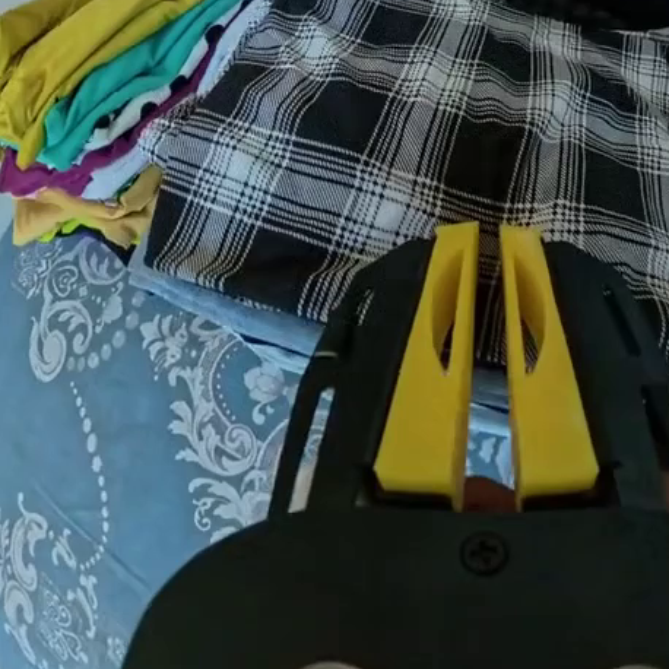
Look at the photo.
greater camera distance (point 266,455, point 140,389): point 140,389
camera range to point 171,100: 402 millimetres
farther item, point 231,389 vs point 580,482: point 231,389
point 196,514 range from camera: 458 millimetres
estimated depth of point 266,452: 447 millimetres
